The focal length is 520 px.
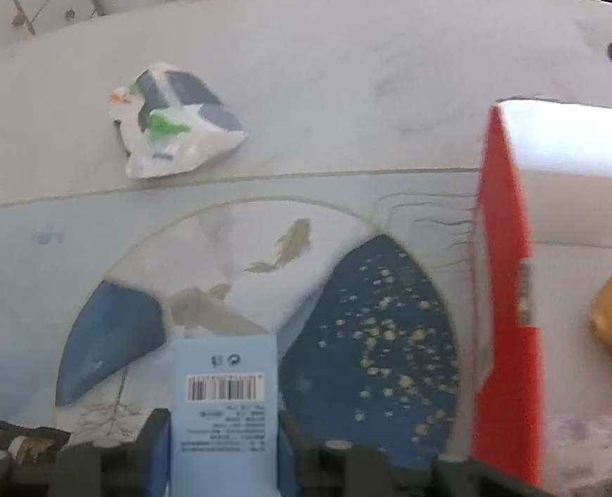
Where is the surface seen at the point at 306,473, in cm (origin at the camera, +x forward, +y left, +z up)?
(10.0, -0.1, -4.5)

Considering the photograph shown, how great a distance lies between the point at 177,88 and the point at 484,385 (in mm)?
302

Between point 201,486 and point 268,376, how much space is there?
0.034 meters

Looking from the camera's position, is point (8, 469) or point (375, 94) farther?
point (375, 94)

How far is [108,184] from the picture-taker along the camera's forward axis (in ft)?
1.308

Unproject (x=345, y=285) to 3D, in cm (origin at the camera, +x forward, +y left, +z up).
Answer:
(32.0, -2.4, -2.2)

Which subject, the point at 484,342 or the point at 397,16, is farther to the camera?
the point at 397,16

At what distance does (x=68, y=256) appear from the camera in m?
0.361

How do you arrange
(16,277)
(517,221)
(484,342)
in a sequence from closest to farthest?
(517,221)
(484,342)
(16,277)

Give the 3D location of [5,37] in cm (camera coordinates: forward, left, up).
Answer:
(82.5, 54.9, 42.0)

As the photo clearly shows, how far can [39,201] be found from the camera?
401 mm

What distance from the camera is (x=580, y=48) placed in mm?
440

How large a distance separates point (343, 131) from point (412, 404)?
21.6 cm

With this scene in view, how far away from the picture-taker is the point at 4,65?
565 mm

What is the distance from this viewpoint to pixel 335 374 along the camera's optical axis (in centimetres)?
28.6

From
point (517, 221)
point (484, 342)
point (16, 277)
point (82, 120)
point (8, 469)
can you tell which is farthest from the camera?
point (82, 120)

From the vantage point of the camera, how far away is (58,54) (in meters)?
0.547

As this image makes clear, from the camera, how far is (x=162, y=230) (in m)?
0.362

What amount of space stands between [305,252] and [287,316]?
0.153 feet

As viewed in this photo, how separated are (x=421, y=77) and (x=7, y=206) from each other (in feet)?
1.234

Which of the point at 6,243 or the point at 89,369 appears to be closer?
the point at 89,369

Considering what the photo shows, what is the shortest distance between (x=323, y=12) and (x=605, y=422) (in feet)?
1.486

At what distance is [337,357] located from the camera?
0.292 meters
